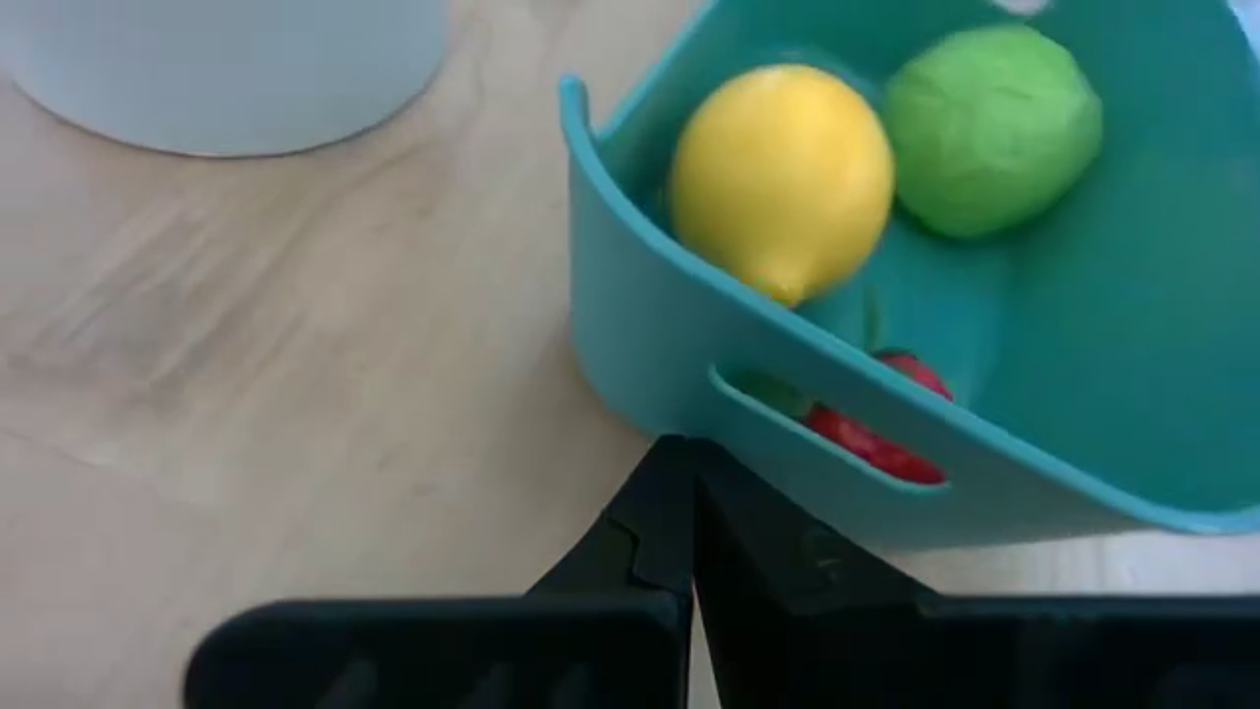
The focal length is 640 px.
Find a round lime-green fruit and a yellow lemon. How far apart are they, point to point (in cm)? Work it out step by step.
Round lime-green fruit: pixel (991, 128), depth: about 14.3 cm
Yellow lemon: pixel (782, 178), depth: about 10.9 cm
Offset in the image plane: about 5.9 cm
Depth offset = 14.3 - 10.9 = 3.4 cm
Distance = sqrt(offset in the image plane^2 + depth offset^2) = sqrt(5.9^2 + 3.4^2) = 6.8 cm
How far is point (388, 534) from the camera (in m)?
0.105
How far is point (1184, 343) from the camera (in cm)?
11.0
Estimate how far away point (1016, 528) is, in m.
0.088
